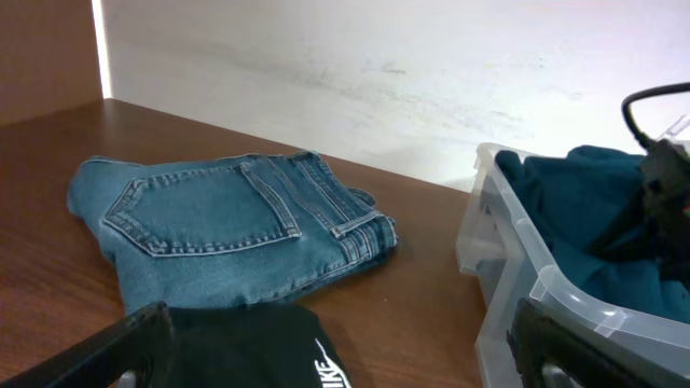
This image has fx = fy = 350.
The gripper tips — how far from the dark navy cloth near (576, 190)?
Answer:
12.2 inches
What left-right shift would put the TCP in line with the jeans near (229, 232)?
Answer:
4.1 inches to the left
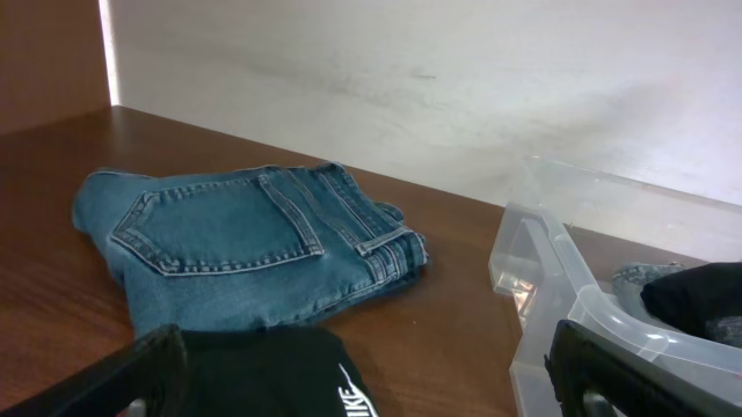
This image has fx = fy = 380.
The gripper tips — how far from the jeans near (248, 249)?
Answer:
9.4 inches
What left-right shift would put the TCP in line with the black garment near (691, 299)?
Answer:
11.9 inches to the right
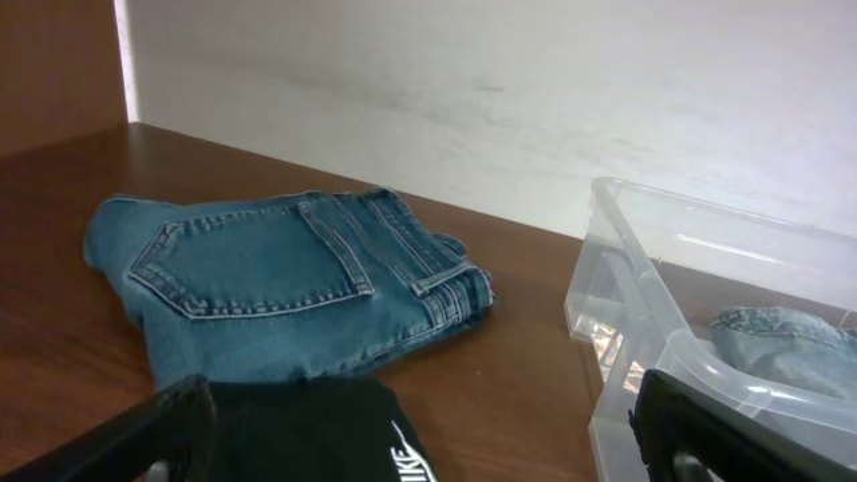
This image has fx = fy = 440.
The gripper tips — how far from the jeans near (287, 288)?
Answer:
9.4 inches
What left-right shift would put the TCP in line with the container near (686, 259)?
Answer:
9.9 inches to the right
